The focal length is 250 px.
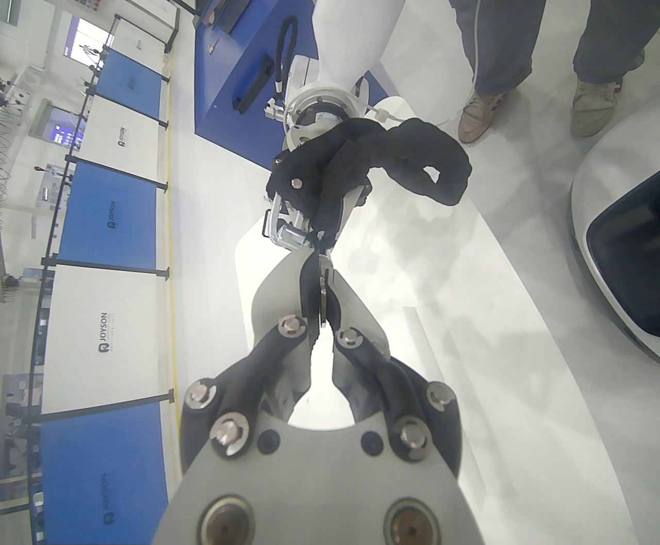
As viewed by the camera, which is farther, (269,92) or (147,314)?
(147,314)

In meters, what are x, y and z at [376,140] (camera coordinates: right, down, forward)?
(0.039, -0.092, 0.171)

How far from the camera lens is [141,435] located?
231.1cm

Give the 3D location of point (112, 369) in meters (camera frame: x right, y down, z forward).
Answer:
(-2.109, 0.985, 2.383)

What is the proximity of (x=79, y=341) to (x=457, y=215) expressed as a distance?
10.863 ft

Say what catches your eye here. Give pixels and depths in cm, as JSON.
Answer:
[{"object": "lock", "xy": [289, 233], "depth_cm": 16.4}, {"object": "key", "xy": [323, 294], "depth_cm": 12.0}]

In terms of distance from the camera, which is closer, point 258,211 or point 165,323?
point 258,211

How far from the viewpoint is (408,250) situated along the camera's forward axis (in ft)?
1.290

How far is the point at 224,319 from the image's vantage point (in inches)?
81.88

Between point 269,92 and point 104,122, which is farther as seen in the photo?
point 104,122

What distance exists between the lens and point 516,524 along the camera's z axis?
0.829 ft

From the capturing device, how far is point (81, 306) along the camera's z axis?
2.408 m

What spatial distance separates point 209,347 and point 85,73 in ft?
17.139

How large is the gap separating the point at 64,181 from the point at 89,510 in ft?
11.353

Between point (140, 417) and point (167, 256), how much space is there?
1928 mm

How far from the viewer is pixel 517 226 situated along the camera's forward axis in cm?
80.4

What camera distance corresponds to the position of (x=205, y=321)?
7.523 ft

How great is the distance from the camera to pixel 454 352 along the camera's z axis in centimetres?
33.0
